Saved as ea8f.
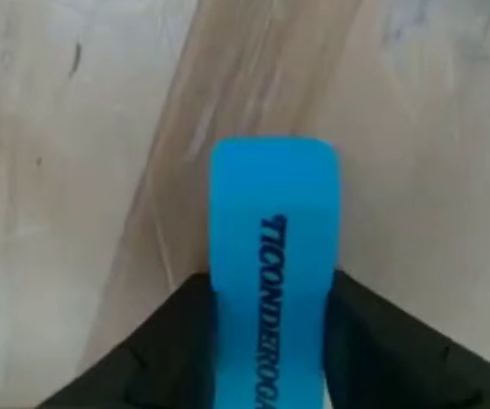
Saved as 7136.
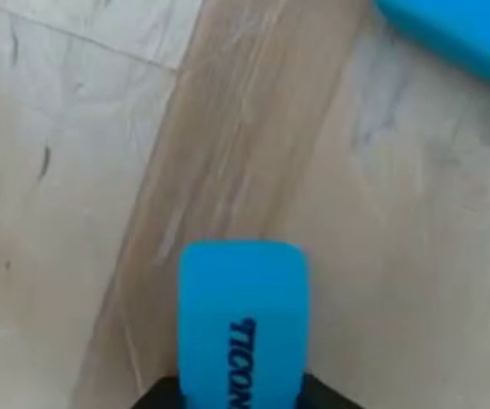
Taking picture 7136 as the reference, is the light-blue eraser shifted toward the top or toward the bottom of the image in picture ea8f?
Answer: Toward the top.
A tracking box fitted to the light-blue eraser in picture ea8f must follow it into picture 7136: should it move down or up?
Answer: Down.
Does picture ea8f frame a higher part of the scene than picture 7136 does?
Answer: No.
